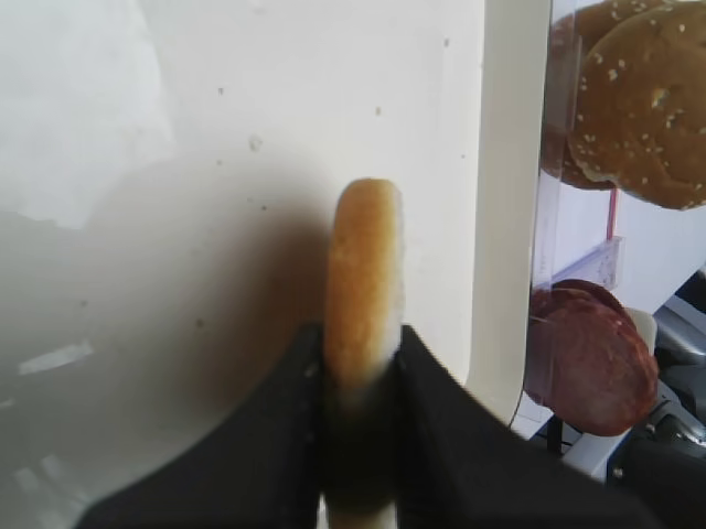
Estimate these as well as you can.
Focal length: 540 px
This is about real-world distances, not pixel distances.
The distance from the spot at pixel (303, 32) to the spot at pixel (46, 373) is 0.110 m.
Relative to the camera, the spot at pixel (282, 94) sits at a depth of 0.155 m.
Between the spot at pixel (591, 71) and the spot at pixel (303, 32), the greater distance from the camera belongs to the spot at pixel (591, 71).
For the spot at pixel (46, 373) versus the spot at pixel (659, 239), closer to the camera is the spot at pixel (46, 373).
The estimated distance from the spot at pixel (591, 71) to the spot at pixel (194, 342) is 0.188 m.
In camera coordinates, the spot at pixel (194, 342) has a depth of 0.147 m.
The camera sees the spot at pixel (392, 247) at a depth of 0.104 m.
